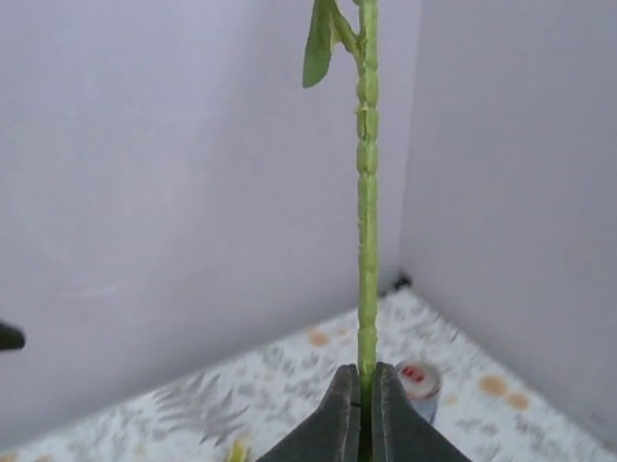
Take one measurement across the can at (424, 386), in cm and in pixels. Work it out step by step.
Real size ≈ 5.8 cm
Endpoints: (413, 361), (435, 412)
Size in the image = √((435 - 413)² + (412 - 361)²) = 56 px
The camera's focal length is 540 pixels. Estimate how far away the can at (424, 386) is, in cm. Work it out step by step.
Depth = focal length · real size / size in the image = 540 · 5.8 / 56 = 55.9 cm
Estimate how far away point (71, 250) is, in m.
0.578
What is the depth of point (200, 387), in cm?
70.8
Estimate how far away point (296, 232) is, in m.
0.758
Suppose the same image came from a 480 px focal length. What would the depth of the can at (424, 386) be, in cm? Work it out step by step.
Depth = focal length · real size / size in the image = 480 · 5.8 / 56 = 49.7 cm
